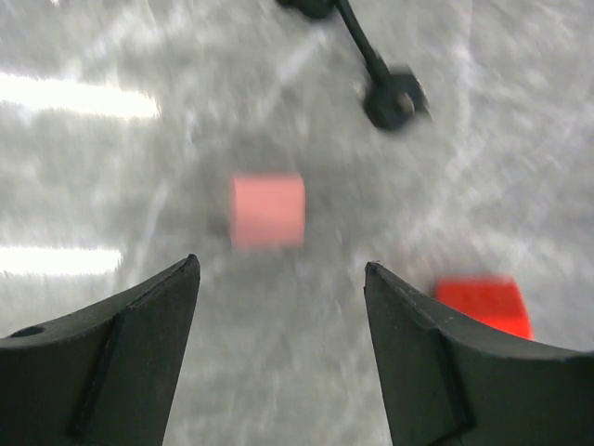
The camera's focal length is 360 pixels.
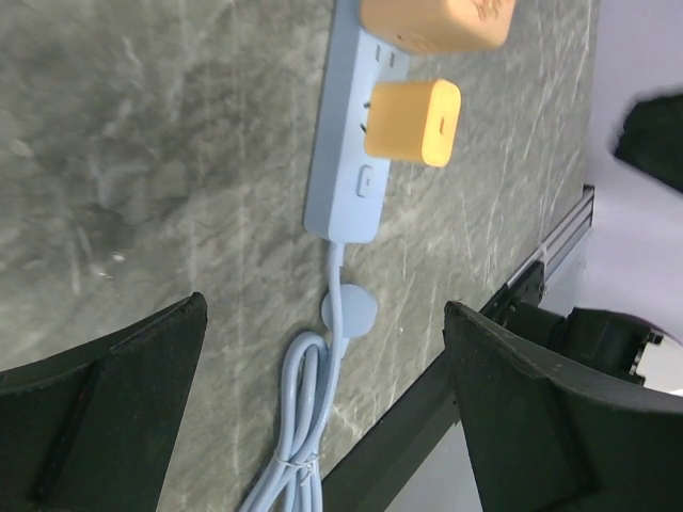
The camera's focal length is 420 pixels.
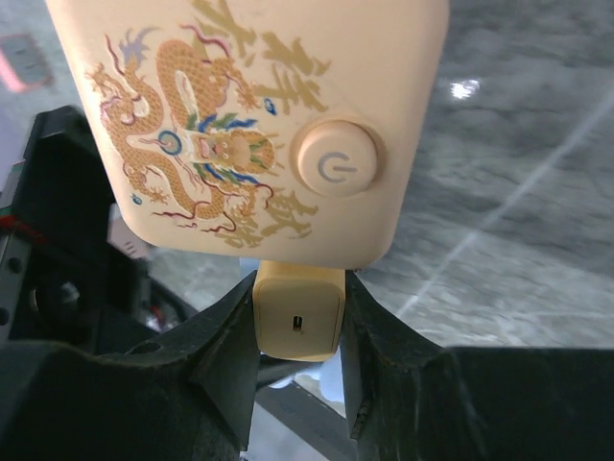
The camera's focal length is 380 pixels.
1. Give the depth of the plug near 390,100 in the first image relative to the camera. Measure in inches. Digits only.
9.0
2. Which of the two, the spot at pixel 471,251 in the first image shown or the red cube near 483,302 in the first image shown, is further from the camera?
spot at pixel 471,251 in the first image shown
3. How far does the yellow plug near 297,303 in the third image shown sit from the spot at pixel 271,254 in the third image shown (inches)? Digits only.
1.1
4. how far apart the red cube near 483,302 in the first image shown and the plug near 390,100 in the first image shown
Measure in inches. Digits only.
6.3
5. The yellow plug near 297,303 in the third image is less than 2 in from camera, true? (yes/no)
No.
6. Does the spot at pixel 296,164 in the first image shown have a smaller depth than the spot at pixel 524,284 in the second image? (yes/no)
Yes.
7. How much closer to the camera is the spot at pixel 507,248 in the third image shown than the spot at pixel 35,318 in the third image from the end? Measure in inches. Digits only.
2.5
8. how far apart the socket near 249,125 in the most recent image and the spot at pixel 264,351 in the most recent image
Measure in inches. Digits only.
2.4
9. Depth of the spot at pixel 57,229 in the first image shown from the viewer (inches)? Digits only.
8.1
